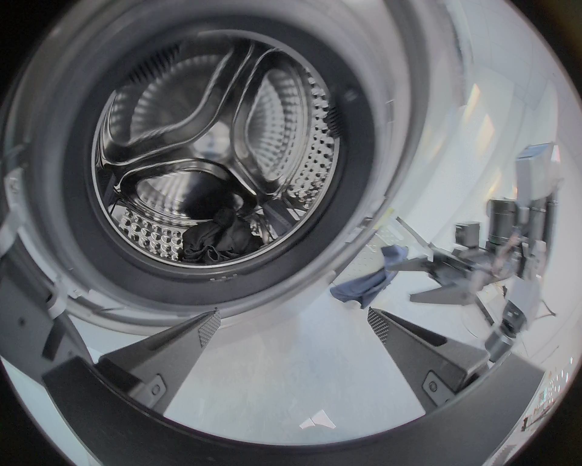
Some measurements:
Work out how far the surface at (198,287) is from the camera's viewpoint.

Approximately 20.9 cm.

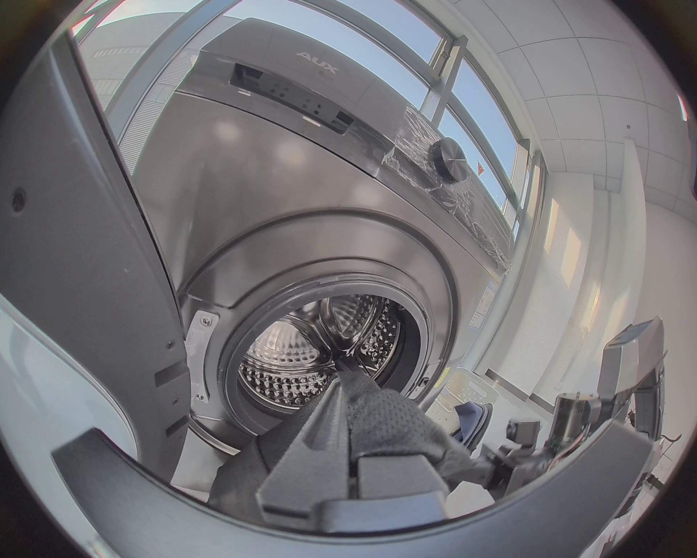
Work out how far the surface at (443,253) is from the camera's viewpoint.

Approximately 24.6 cm.

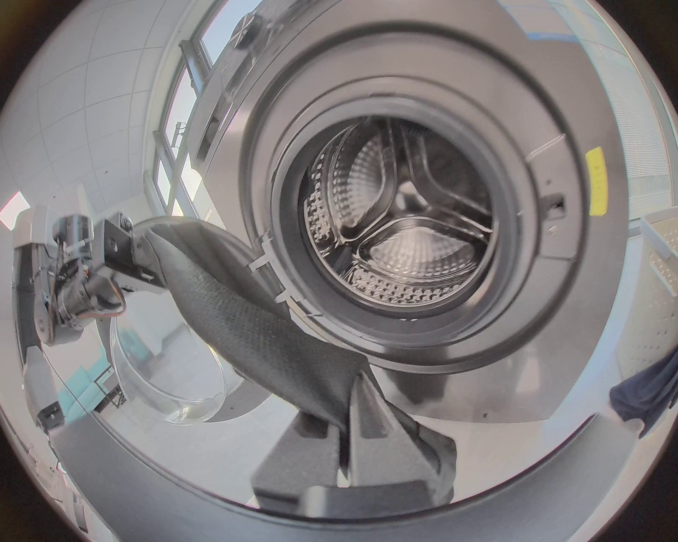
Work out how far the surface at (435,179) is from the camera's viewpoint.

Approximately 36.6 cm.

